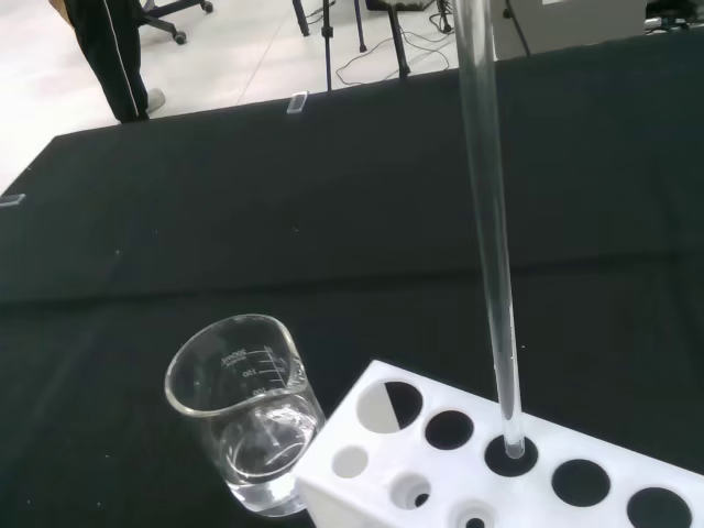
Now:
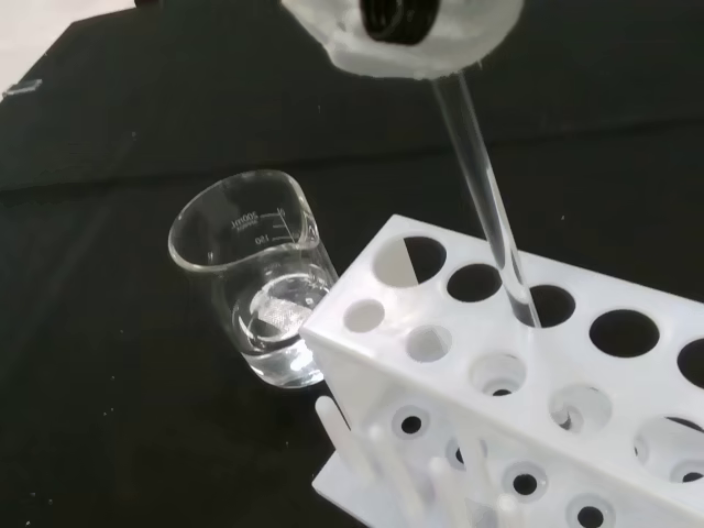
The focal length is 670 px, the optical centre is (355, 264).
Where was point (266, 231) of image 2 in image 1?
[253, 365]
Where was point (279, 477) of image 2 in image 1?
out of view
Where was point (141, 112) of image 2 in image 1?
[124, 231]
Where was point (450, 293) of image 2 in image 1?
[428, 439]
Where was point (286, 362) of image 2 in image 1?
[269, 491]
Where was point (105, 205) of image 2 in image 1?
[88, 324]
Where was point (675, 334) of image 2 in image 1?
[624, 484]
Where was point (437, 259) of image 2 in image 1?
[414, 402]
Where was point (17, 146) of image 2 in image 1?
out of view
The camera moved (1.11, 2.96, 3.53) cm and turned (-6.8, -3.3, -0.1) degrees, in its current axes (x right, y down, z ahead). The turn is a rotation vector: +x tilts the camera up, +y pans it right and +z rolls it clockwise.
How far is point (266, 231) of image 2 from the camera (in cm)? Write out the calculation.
Same point in image 1: (253, 365)
Lens distortion: small
With the camera's turn undone = (253, 365) rotated by (6.8, 3.3, 0.1) degrees = (293, 284)
Disparity in y = 284 − 231 = 53 px
Pixels from centre = 284 − 264 = 20 px
Depth = (focal length × move down − pixels from centre × move ahead) ÷ disparity = (670 × 2.96 − 20 × 3.53) ÷ 53 = (1983.2 − 70.6) ÷ 53 = 1912.6 ÷ 53 = 36.1 cm
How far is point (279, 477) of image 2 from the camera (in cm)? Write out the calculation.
Same point in image 1: out of view, so can't triangulate
Depth by eye ≈ 32.8 cm
